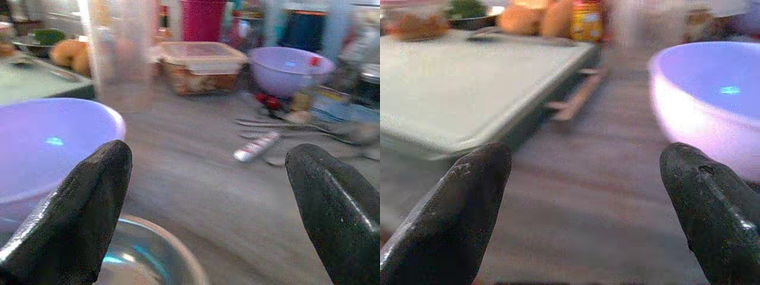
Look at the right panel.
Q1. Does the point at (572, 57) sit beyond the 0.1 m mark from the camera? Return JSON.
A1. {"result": true}

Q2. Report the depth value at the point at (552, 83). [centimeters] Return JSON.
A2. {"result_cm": 24.7}

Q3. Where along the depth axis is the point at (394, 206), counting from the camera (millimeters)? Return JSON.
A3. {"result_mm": 157}

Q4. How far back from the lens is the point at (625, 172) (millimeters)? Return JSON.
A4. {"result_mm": 174}

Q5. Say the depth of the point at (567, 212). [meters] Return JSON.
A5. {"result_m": 0.149}

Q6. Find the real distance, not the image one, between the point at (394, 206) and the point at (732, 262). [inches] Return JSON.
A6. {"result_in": 7.3}

